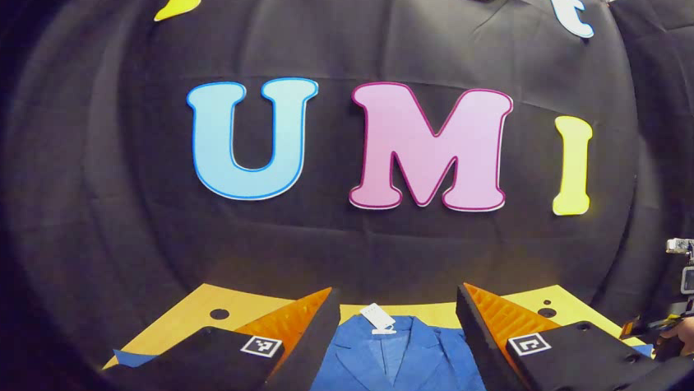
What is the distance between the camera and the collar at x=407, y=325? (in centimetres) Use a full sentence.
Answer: From the viewpoint of this photo, the collar at x=407, y=325 is 58.0 cm away.
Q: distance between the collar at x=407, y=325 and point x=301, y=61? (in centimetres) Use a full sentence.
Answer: The 3D distance between the collar at x=407, y=325 and point x=301, y=61 comes to 77.0 cm.
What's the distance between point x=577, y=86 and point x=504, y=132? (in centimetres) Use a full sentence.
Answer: Measured point to point, point x=577, y=86 and point x=504, y=132 are 35.2 cm apart.
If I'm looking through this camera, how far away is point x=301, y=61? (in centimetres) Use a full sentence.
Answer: The camera depth at point x=301, y=61 is 53.6 cm.
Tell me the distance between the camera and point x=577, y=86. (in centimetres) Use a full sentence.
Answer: The camera sees point x=577, y=86 at a depth of 49.0 cm.
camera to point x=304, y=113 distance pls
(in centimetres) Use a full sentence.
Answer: From the viewpoint of this photo, point x=304, y=113 is 56.6 cm away.
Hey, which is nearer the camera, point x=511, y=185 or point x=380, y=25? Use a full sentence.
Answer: Looking at point x=511, y=185 and point x=380, y=25, the camera sits closer to point x=380, y=25.
